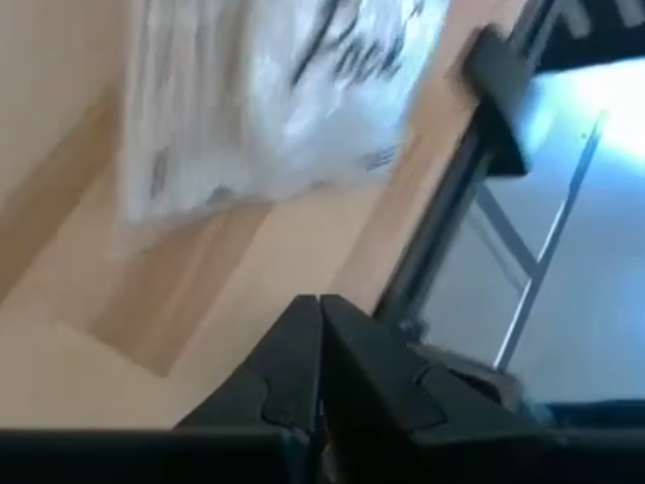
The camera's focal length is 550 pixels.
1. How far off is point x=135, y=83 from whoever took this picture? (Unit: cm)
10.4
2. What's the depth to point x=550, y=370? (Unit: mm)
1867
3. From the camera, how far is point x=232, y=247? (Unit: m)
0.143
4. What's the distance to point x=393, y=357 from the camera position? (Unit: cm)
7.8
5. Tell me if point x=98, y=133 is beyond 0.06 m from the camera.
yes
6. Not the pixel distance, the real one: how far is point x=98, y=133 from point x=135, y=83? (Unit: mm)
20
